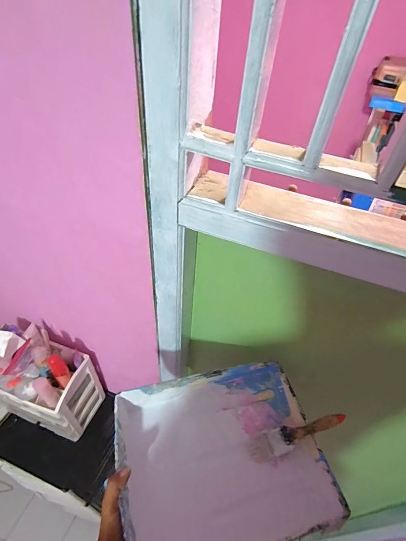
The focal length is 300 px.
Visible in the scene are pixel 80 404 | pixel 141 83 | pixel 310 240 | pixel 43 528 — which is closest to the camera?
pixel 141 83

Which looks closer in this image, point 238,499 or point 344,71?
point 344,71

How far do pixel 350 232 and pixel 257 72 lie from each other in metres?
0.216

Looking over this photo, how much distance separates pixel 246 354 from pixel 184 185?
56.8 cm

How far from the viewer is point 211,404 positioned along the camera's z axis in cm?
57.1

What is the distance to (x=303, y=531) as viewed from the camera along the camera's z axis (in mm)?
425

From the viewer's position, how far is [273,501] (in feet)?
1.512

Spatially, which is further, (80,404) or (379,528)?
(379,528)

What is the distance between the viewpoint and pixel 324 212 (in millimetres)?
431

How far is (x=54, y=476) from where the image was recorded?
914 mm

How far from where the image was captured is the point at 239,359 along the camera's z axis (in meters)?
0.851

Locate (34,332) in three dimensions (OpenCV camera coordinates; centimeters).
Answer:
(-46.2, 17.4, 82.6)

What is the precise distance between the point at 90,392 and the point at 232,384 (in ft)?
1.851

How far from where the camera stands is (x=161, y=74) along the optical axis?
35.6 cm

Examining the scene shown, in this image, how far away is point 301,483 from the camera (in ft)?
1.578

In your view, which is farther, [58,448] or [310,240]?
[58,448]

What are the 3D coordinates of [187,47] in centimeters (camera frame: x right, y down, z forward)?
(-1.6, -22.4, 33.7)

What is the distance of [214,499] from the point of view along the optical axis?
1.553 ft

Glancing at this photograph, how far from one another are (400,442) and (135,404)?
0.990 metres

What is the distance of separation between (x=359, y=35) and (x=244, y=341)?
607 millimetres

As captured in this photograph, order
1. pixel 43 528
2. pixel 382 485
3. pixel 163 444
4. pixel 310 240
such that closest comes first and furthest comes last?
pixel 310 240 → pixel 163 444 → pixel 382 485 → pixel 43 528

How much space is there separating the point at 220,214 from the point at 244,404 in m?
0.378

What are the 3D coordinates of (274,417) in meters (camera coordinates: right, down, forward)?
(0.139, 0.287, 0.558)
